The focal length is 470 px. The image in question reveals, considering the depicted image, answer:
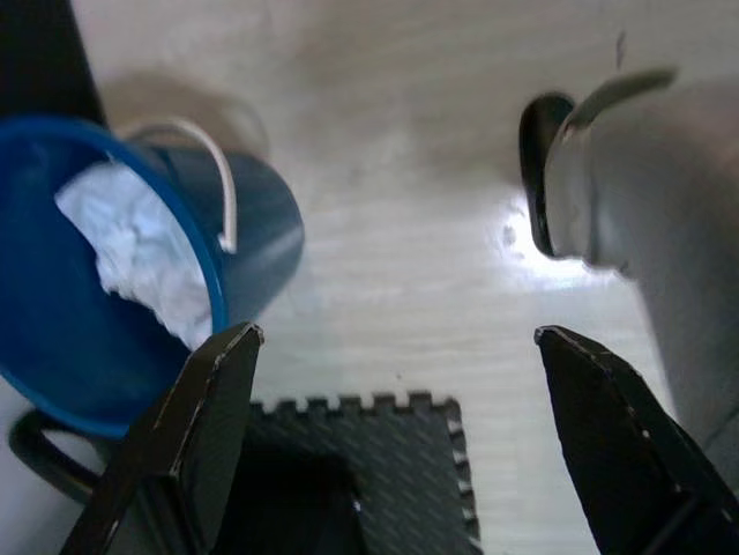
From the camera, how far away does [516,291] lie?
0.59 metres

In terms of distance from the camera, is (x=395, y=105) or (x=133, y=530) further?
(x=395, y=105)

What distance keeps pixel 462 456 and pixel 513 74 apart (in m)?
0.50

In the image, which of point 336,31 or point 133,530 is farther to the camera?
point 336,31

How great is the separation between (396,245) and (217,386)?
51.7 centimetres

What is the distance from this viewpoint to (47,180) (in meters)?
0.46

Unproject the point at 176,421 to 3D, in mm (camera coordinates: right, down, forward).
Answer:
(-30, 22, 71)

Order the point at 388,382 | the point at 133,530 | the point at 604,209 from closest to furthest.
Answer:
the point at 133,530 → the point at 604,209 → the point at 388,382

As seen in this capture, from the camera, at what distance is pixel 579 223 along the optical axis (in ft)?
0.85

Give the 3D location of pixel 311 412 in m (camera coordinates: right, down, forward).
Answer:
(-0.093, 0.195, 0.681)

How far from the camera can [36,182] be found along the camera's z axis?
448mm

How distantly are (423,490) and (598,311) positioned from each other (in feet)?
1.19

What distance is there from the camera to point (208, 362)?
8.3 centimetres

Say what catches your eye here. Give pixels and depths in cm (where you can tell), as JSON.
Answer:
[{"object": "blue bucket", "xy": [248, 237]}, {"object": "dark foam mat", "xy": [370, 461], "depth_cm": 69.0}]

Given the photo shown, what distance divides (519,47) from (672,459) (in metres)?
0.53

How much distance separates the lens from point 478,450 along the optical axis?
67.5 cm

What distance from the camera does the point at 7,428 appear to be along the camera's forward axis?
2.107 ft

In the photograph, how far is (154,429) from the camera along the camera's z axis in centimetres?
7.0
